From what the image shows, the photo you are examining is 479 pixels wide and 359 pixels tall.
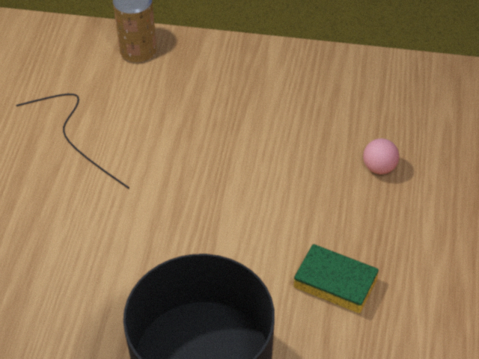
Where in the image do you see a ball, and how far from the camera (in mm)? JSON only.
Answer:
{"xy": [381, 156], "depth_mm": 1679}

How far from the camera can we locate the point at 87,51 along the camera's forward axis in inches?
75.29

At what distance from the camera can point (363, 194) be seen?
66.72 inches

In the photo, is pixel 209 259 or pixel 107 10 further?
pixel 107 10

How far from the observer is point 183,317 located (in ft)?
5.07

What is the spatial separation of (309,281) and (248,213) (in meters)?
0.17

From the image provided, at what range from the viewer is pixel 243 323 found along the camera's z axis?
153.9 cm

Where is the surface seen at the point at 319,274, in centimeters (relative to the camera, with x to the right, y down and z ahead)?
(11.6, 13.9, 156.4)

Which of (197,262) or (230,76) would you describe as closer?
(197,262)

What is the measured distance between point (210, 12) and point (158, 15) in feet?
0.47

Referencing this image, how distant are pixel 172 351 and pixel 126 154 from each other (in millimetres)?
384

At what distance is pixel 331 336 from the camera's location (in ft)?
5.01

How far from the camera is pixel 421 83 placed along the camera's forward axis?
185.1cm

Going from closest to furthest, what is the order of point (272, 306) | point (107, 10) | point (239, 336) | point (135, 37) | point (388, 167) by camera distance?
point (272, 306) < point (239, 336) < point (388, 167) < point (135, 37) < point (107, 10)

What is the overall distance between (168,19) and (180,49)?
40.29 inches

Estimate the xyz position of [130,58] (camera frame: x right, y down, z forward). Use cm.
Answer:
(-19.0, -21.1, 188.1)

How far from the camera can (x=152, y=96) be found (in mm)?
1839

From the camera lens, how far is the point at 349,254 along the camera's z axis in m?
1.62
